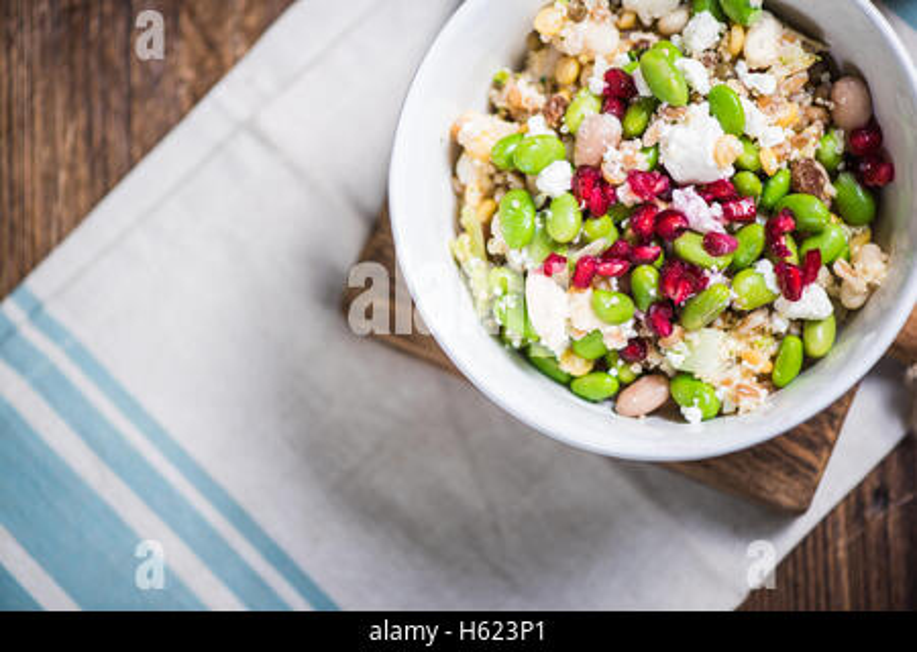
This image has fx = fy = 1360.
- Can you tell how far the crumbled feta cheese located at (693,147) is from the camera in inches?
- 15.6 inches.
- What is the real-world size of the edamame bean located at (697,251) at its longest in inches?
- 0.7 inches.
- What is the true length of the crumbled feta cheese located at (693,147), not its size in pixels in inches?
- 0.9 inches.
